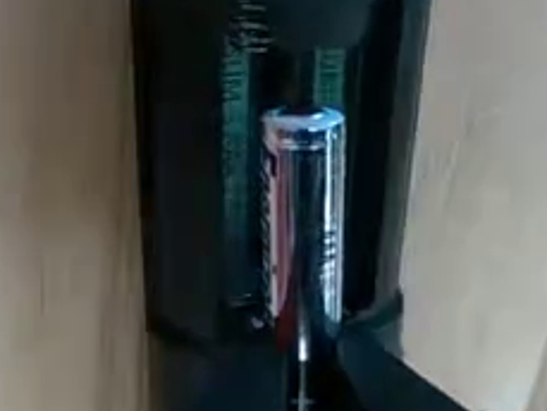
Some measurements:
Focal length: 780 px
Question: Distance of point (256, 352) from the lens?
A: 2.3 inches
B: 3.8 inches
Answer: B

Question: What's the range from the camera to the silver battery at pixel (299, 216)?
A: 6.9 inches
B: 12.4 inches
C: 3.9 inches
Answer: C

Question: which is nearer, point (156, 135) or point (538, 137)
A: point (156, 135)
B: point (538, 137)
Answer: A

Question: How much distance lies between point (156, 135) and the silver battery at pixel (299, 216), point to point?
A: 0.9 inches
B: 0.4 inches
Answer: A

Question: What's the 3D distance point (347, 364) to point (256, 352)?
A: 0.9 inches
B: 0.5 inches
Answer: B

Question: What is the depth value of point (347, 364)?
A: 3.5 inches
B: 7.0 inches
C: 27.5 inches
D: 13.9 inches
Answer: A

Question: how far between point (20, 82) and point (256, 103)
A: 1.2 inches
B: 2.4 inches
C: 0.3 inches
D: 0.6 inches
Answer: A

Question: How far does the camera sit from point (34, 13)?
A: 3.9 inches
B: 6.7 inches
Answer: A

